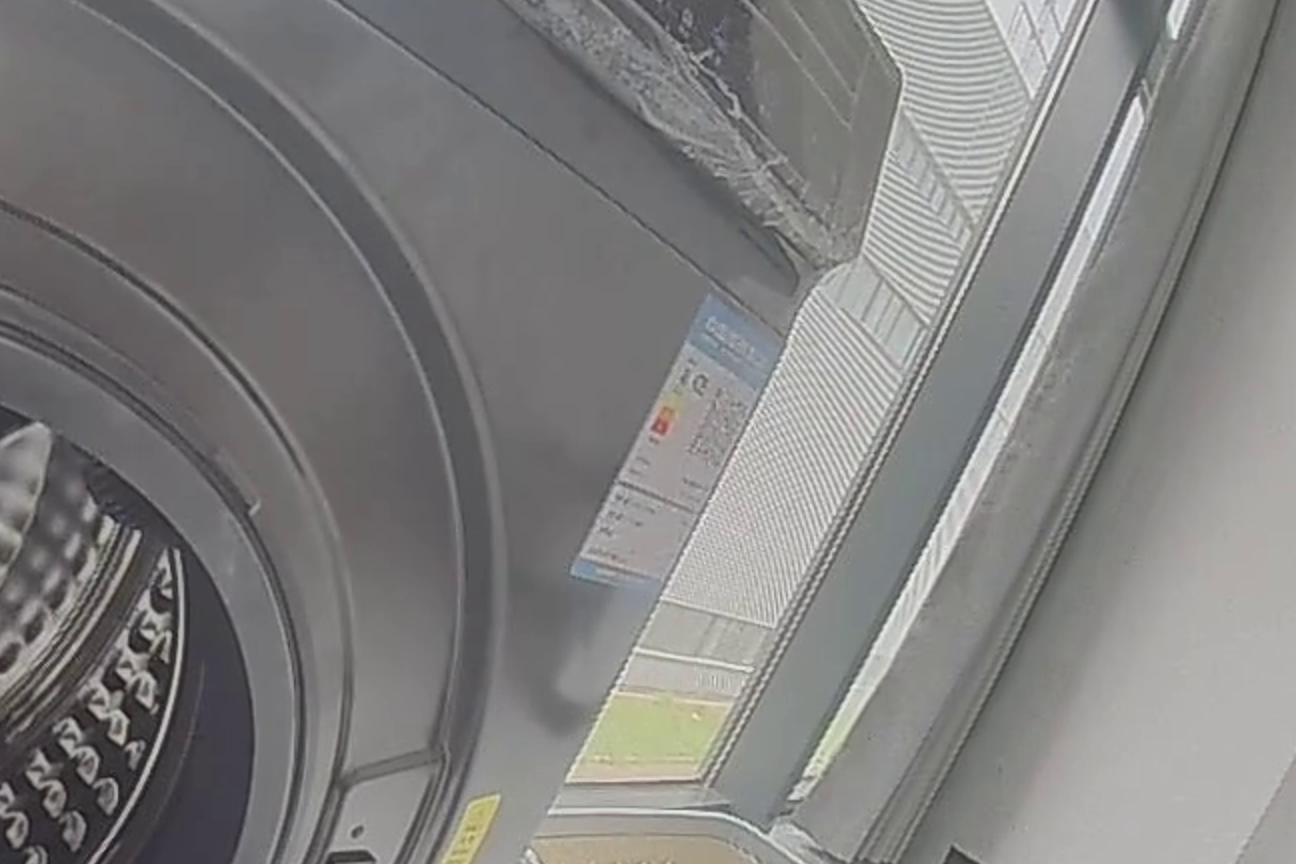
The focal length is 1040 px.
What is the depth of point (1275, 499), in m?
1.968
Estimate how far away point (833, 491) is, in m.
2.059
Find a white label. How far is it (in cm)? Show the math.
Pixel: (699, 421)
Opposite edges: (615, 582), (749, 318)
Span in the image = √((749 - 615)² + (582 - 318)²) = 296 px
Actual span ≈ 11.2 cm
Distance from the camera = focal length · actual span / span in the image = 1040 · 11.2 / 296 = 39.4 cm
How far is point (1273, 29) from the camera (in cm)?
197.7
